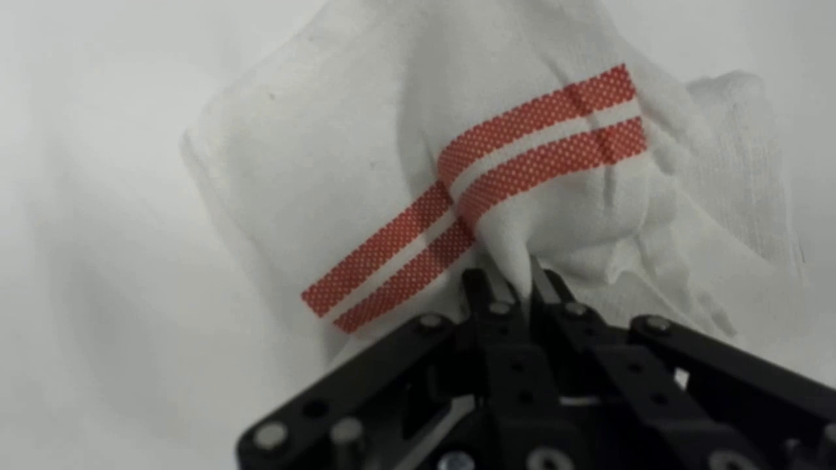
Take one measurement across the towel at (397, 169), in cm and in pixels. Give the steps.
Physical span ≈ 21.7 cm
Opposite edges: (189, 165), (780, 178)
Apparent span = √((780 - 189)² + (178 - 165)²) = 591 px
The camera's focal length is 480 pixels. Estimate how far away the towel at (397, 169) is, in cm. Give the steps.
Distance = focal length × physical span / apparent span = 480 × 21.7 / 591 = 17.6 cm
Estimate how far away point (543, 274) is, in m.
0.16
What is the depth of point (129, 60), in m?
0.17
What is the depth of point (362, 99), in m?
0.17
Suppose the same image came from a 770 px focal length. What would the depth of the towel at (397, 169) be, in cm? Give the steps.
Distance = focal length × physical span / apparent span = 770 × 21.7 / 591 = 28.3 cm
